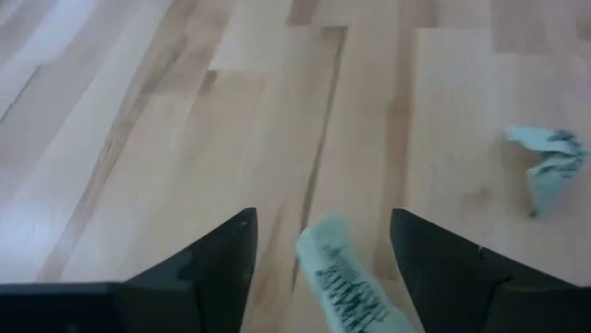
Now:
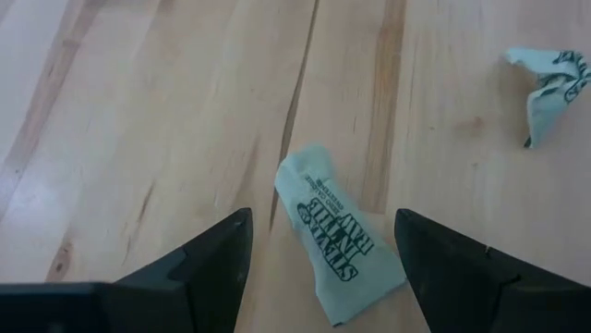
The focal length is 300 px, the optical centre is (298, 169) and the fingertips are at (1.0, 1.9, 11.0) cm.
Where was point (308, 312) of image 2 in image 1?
out of view
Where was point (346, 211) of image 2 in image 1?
[362, 279]
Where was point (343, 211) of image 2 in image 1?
[359, 279]
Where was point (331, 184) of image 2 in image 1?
[347, 253]
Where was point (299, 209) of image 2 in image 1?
[318, 276]
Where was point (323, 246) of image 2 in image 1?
[340, 312]
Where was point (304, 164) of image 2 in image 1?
[322, 234]
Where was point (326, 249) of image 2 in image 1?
[343, 315]
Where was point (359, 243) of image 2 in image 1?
[374, 311]
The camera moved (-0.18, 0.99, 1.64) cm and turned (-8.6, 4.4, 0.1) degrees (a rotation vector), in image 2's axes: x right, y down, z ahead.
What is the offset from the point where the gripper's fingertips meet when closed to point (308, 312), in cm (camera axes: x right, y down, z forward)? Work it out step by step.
Same point in image 1: out of view, so can't triangulate
Depth ≈ 10.9 cm
Right of the camera = (x − centre x) × depth / focal length = (308 − 298) × 10.9 / 300 = 0.4 cm
Down from the camera = (y − centre y) × depth / focal length = (312 − 169) × 10.9 / 300 = 5.2 cm
From the fingertips = (right, down, depth) − fingertips = (0.4, 5.2, 10.9) − (1.0, 1.9, 11.0) = (-0.6, 3.3, -0.1) cm
Would the fingertips close on that exact spot? no
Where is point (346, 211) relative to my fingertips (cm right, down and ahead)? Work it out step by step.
Same point in image 1: (362, 279)
Lens distortion: small, but the shift is too small to rely on once the turn is undone
Depth ≈ 10.9 cm
Right of the camera = (x − centre x) × depth / focal length = (346 − 298) × 10.9 / 300 = 1.7 cm
Down from the camera = (y − centre y) × depth / focal length = (211 − 169) × 10.9 / 300 = 1.5 cm
From the fingertips = (right, down, depth) − fingertips = (1.7, 1.5, 10.9) − (1.0, 1.9, 11.0) = (0.7, -0.4, -0.1) cm
Would the fingertips close on that exact spot? yes
